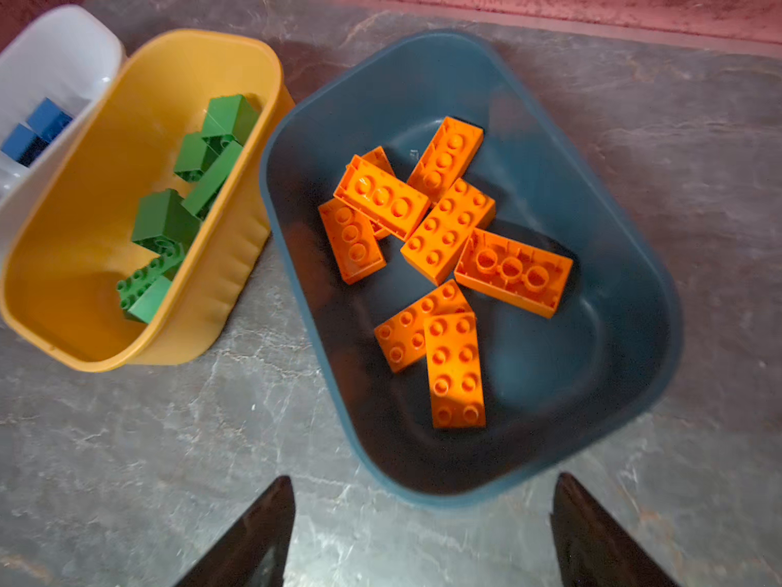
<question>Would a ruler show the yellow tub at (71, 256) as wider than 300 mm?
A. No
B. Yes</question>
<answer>A. No</answer>
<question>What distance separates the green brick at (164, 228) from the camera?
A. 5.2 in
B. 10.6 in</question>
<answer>B. 10.6 in</answer>
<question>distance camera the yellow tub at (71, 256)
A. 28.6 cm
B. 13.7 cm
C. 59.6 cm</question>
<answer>A. 28.6 cm</answer>
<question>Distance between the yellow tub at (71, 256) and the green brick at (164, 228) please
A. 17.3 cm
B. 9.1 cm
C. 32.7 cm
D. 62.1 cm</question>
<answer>B. 9.1 cm</answer>
